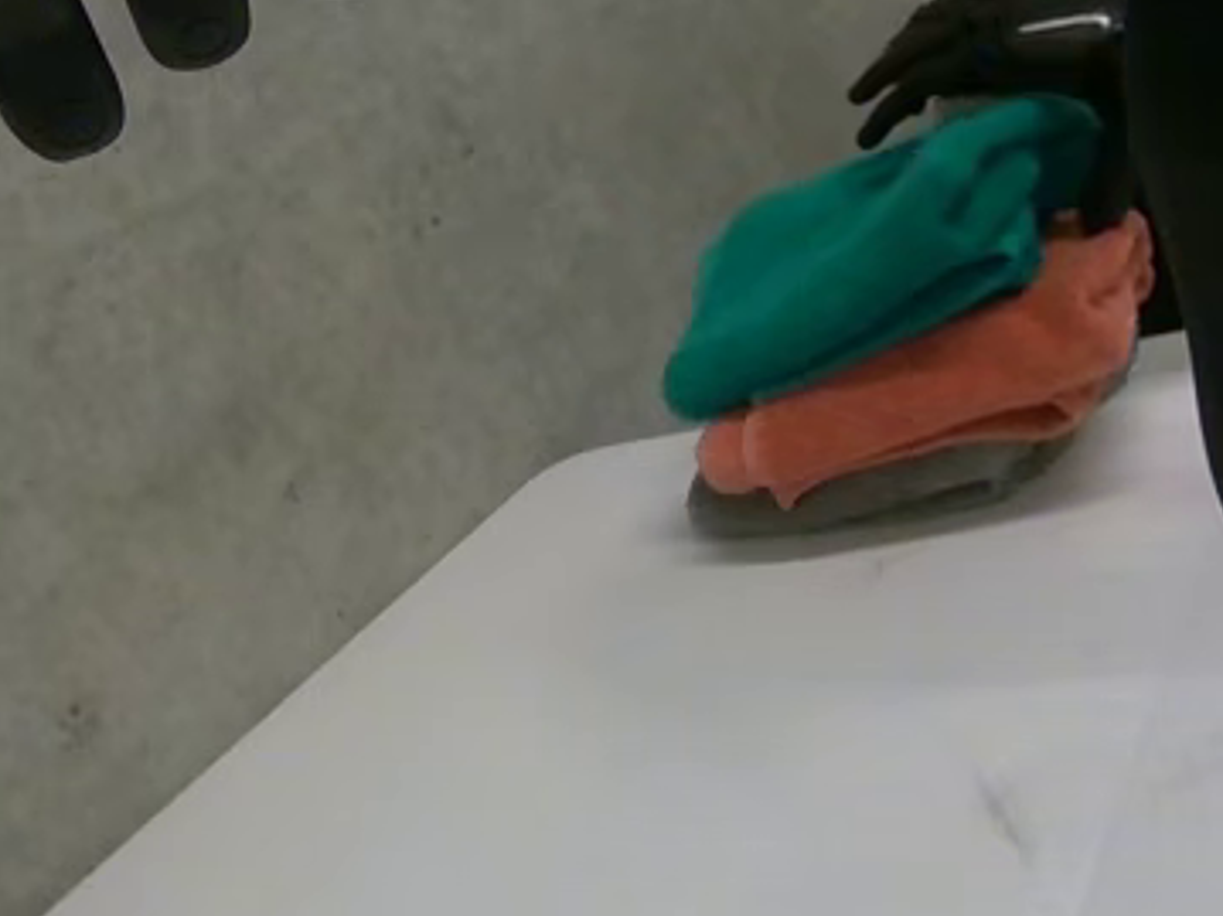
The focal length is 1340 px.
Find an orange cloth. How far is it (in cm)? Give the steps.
Position in the image: (1016, 372)
Endpoints: (770, 492), (1151, 286)
Apparent span = √((1151 - 770)² + (492 - 286)²) = 433 px
True span ≈ 20.7 cm
Distance = focal length × true span / apparent span = 1340 × 20.7 / 433 = 64.1 cm
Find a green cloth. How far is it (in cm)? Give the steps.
Position in the image: (860, 257)
Endpoints: (686, 332), (1090, 159)
Apparent span = √((1090 - 686)² + (332 - 159)²) = 439 px
True span ≈ 22.0 cm
Distance = focal length × true span / apparent span = 1340 × 22.0 / 439 = 67.2 cm
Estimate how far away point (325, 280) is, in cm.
92.1
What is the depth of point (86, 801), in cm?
73.8
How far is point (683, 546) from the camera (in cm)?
78.5
